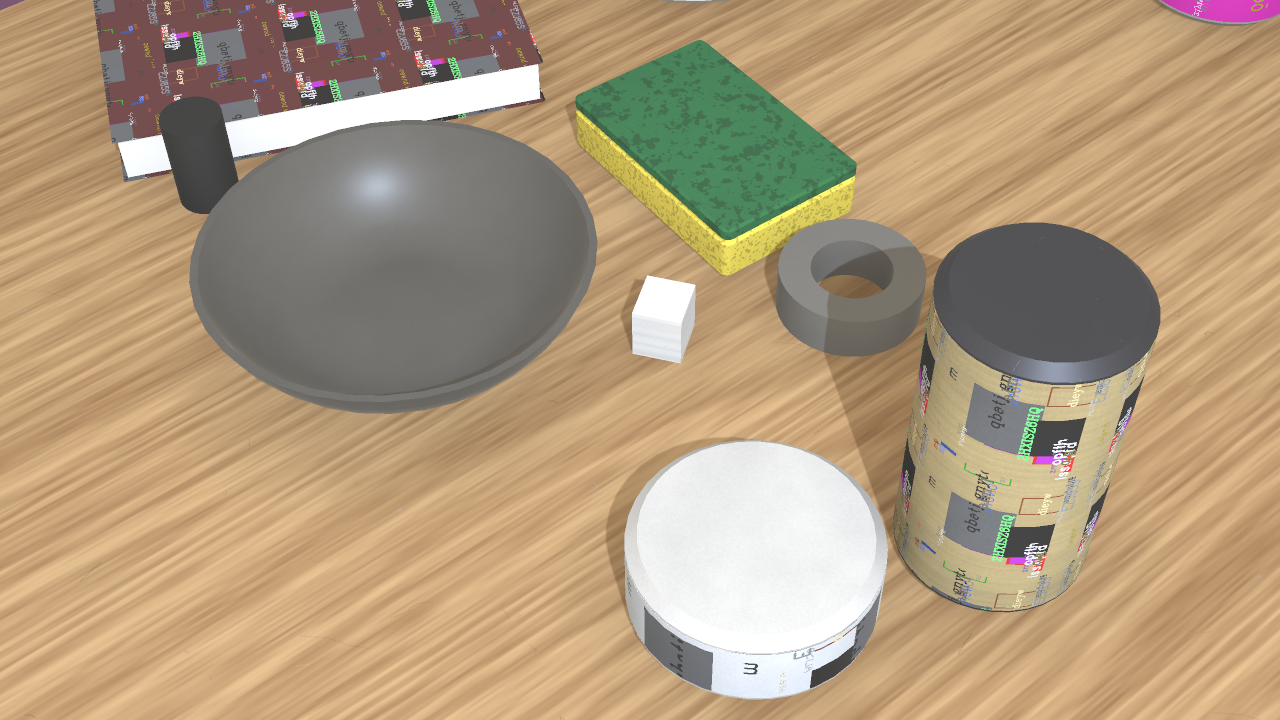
Between the block at [663, 319] and the sponge at [714, 155], the distance is 3.6 inches.
The estimated depth of the block at [663, 319] from the camera is 24.5 inches.
With the can at [754, 568] set to zero depth, the sponge at [714, 155] sits at 5.8 inches.
In camera coordinates, the spot at pixel [431, 240] has a depth of 26.6 inches.
